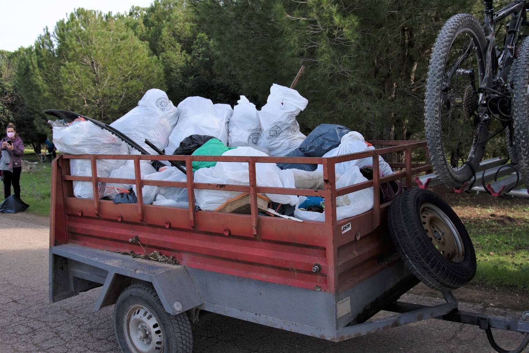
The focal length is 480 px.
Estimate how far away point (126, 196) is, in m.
3.824
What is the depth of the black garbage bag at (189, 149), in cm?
423.8
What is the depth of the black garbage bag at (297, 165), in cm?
398.6
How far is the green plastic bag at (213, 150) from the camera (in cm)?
394.3
